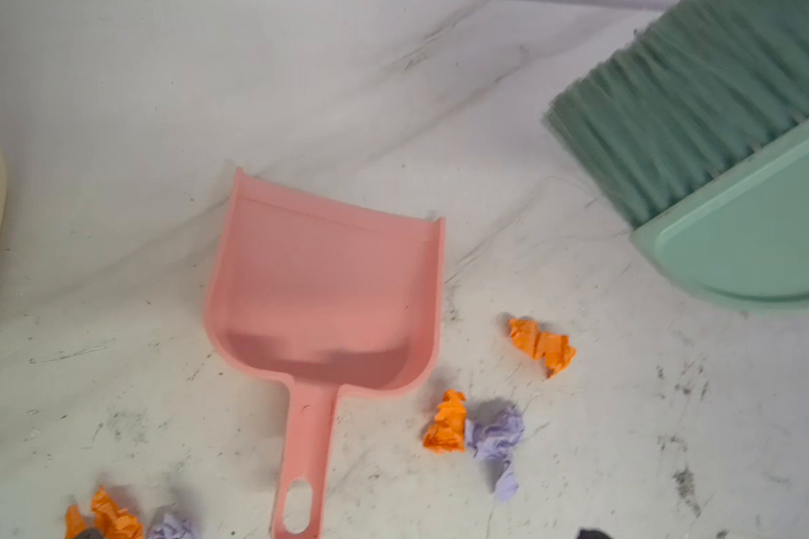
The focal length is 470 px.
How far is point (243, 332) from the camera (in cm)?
28.6
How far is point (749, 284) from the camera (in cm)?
17.7
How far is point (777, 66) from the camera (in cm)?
15.8
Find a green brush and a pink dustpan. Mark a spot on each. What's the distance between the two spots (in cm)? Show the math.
Green brush: pixel (794, 134), depth ≈ 15.4 cm
Pink dustpan: pixel (324, 293), depth ≈ 30.2 cm
Gap in the image plane ≈ 17.1 cm
Depth gap = 30.2 − 15.4 = 14.8 cm
Straight-line distance = √(gap in the image plane² + depth gap²) = √(17.1² + 14.8²) = 22.6 cm
